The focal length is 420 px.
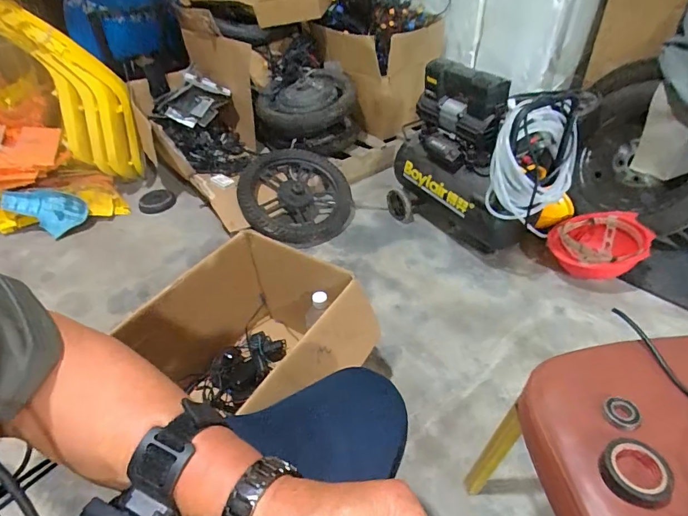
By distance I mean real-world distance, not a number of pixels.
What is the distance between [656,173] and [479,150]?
0.53 meters

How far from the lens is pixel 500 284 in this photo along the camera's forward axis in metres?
1.25

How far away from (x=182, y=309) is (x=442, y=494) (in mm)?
700

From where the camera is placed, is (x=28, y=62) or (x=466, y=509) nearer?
(x=466, y=509)

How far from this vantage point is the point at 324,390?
50.9cm

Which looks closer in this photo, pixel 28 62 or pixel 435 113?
pixel 435 113

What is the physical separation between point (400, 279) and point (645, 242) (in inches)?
26.10

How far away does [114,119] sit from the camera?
1.48 meters

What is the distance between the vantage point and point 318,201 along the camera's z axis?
146.8 cm

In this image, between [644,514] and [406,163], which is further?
[406,163]

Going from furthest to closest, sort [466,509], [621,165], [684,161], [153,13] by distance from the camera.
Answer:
1. [153,13]
2. [621,165]
3. [684,161]
4. [466,509]

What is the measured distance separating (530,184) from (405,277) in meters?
0.47

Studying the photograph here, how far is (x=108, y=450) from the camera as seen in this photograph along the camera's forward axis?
0.28 metres

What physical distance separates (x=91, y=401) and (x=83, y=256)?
1357 millimetres

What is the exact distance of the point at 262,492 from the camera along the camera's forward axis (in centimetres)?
25.0

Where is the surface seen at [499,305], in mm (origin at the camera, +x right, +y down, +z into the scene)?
(417, 128, 1118)

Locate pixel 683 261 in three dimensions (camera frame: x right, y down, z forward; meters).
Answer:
(0.989, 0.011, 1.210)

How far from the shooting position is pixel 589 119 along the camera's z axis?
130.4 centimetres

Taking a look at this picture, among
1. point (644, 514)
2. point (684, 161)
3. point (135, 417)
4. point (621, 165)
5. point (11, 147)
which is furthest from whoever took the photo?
point (11, 147)

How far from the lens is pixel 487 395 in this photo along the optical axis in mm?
928

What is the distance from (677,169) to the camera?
114.1cm

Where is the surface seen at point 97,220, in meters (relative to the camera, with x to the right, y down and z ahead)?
(-0.869, -0.132, 1.463)

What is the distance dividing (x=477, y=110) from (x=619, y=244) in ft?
1.79
